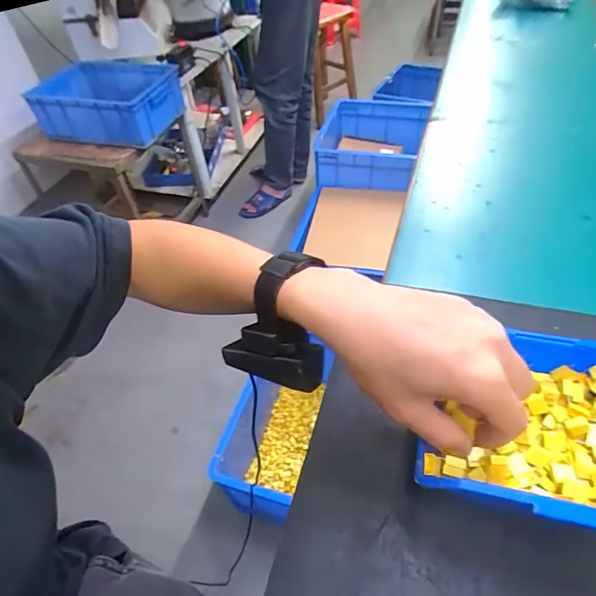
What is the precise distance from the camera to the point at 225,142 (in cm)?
172.4

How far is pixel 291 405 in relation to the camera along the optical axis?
1.090 metres

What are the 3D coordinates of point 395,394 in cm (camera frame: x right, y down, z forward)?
(5.6, 5.6, 23.7)

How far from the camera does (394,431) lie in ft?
1.035

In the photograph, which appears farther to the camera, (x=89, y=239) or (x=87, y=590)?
(x=87, y=590)

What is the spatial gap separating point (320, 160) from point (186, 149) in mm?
508

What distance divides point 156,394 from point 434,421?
103.2 cm

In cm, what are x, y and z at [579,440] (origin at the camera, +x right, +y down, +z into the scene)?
(18.7, 9.5, 27.4)

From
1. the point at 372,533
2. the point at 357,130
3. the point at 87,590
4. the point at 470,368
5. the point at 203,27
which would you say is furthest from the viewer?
the point at 357,130

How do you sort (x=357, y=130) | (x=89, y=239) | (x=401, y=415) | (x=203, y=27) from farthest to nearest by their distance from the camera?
1. (x=357, y=130)
2. (x=203, y=27)
3. (x=89, y=239)
4. (x=401, y=415)

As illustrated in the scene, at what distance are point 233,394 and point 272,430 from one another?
0.142m

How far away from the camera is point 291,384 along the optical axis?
0.281 meters

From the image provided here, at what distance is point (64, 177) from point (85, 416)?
0.704 metres

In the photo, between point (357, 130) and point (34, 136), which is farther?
point (357, 130)

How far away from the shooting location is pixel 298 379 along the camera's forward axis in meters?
0.274

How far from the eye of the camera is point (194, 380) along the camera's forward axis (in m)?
1.146

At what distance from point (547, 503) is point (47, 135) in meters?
1.396

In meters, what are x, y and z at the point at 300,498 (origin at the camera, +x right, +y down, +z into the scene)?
(0.002, 0.142, 0.292)

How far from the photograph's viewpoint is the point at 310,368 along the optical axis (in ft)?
0.861

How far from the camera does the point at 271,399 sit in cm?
109.3

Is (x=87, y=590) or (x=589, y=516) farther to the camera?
(x=87, y=590)

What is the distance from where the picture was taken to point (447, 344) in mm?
228

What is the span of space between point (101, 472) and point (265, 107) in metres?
1.156
